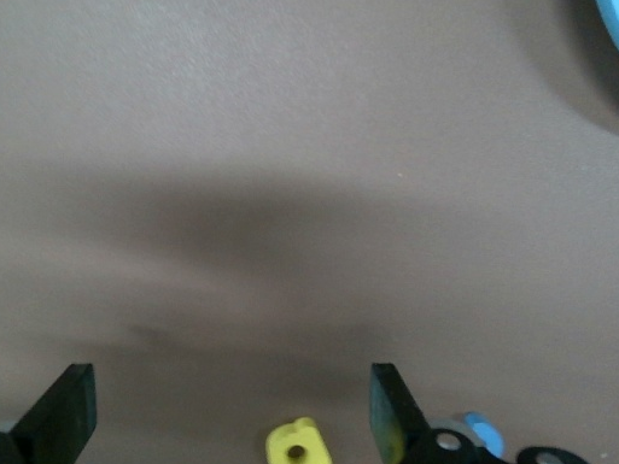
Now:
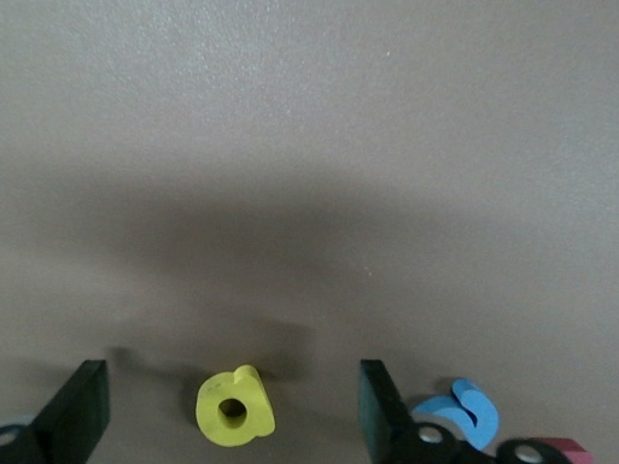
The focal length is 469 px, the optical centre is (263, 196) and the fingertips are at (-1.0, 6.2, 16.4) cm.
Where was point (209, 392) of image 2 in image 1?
[277, 441]
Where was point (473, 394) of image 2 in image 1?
[484, 427]
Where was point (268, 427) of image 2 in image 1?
out of view
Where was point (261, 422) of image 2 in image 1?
[319, 461]
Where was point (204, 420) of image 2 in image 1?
[275, 463]
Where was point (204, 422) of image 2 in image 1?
out of view
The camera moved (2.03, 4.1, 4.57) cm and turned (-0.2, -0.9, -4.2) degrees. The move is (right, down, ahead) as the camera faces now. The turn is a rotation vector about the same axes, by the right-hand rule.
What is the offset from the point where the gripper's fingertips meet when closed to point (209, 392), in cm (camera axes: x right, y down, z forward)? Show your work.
Match in image 1: (277, 441)
Lens distortion: small
With the camera's turn undone = (277, 441) rotated by (0.2, 0.9, 4.2) degrees = (266, 440)
Disparity in x = 266 - 209 = 57 px
Pixels from centre = 266 - 263 = 3 px
Depth = (focal length × move right - pixels from centre × move ahead) / disparity = (469 × 2.03 - 3 × 4.57) / 57 = (952.07 - 13.71) / 57 = 938.36 / 57 = 16.5 cm
Right of the camera = (x - centre x) × depth / focal length = (209 - 263) × 16.5 / 469 = -1.9 cm
Down from the camera = (y - centre y) × depth / focal length = (392 - 196) × 16.5 / 469 = 6.9 cm
Offset = (right, down, depth) - fingertips = (-1.9, 6.9, 16.5) - (-1.0, 6.2, 16.4) = (-0.9, 0.7, 0.1) cm
Between the fingers? yes
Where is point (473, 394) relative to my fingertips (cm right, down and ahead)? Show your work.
Match in image 1: (484, 427)
Lens distortion: small
With the camera's turn undone = (484, 427) rotated by (0.2, 0.9, 4.2) degrees = (475, 443)
Disparity in y = 443 - 394 = 49 px
Pixels from centre = 443 - 196 = 247 px
Depth = (focal length × move down - pixels from centre × move ahead) / disparity = (469 × 4.1 - 247 × 4.57) / 49 = (1922.9 - 1128.79) / 49 = 794.11 / 49 = 16.2 cm
Right of the camera = (x - centre x) × depth / focal length = (473 - 263) × 16.2 / 469 = 7.3 cm
Down from the camera = (y - centre y) × depth / focal length = (394 - 196) × 16.2 / 469 = 6.8 cm
Offset = (right, down, depth) - fingertips = (7.3, 6.8, 16.2) - (-1.0, 6.2, 16.4) = (8.3, 0.6, -0.2) cm
Between the fingers? no
